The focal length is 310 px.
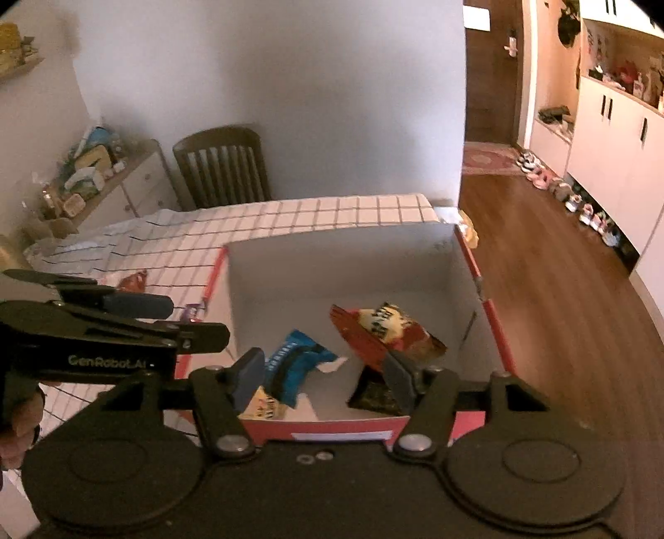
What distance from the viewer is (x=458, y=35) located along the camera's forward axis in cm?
74.1

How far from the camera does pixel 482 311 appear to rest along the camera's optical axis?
0.251 m

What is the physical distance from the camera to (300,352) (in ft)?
1.038

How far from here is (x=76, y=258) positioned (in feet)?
2.007

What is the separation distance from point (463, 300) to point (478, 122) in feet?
9.003

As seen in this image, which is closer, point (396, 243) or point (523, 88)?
point (396, 243)

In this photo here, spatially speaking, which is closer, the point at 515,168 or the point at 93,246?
the point at 93,246

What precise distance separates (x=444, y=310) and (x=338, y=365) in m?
0.149

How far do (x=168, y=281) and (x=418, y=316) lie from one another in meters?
0.407

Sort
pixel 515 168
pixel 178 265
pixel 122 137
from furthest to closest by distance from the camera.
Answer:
1. pixel 515 168
2. pixel 122 137
3. pixel 178 265

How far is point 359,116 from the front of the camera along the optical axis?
3.371 feet

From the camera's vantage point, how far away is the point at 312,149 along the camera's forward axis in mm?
1141

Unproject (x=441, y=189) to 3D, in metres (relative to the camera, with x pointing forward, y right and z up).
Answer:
(1.215, 0.494, 0.399)

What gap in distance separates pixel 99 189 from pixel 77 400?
856mm

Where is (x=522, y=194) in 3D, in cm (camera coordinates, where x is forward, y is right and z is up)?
(184.2, 141.9, 63.7)

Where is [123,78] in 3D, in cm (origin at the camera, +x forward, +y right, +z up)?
(88.4, -85.9, 86.7)

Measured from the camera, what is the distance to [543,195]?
1816 mm

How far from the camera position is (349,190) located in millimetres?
1262

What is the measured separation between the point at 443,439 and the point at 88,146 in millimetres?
1488

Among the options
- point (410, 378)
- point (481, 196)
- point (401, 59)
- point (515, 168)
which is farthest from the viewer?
point (515, 168)

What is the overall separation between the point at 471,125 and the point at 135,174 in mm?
2636

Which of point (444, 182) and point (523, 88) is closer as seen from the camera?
point (444, 182)

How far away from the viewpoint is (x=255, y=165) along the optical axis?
111.2 cm
